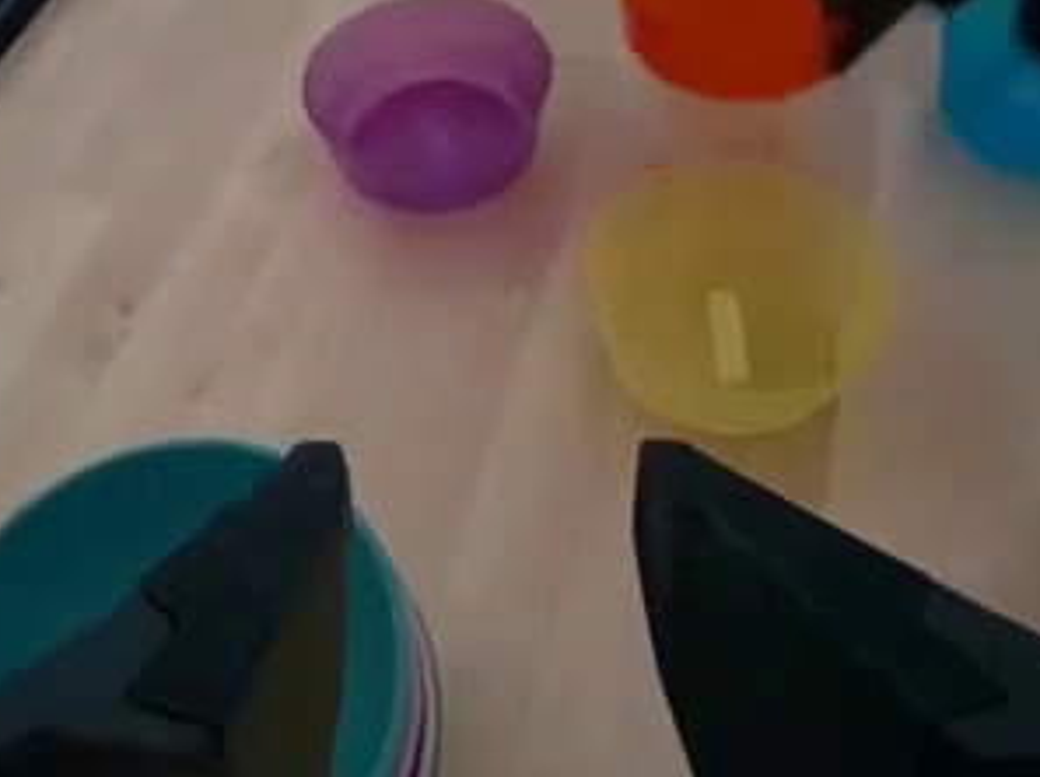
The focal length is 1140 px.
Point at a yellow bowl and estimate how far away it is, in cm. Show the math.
Pixel: (737, 267)
Edges: (593, 297), (894, 297)
Apparent size = 894 - 593 = 301 px
Physical size ≈ 12.4 cm
Distance = focal length * physical size / apparent size = 1140 * 12.4 / 301 = 47.0 cm
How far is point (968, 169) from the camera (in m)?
0.515
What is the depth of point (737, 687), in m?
0.082
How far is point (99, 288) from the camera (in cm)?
53.3
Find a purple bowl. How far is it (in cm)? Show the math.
Pixel: (428, 75)
Edges: (306, 103), (544, 103)
Apparent size = 544 - 306 = 238 px
Physical size ≈ 11.4 cm
Distance = focal length * physical size / apparent size = 1140 * 11.4 / 238 = 54.6 cm
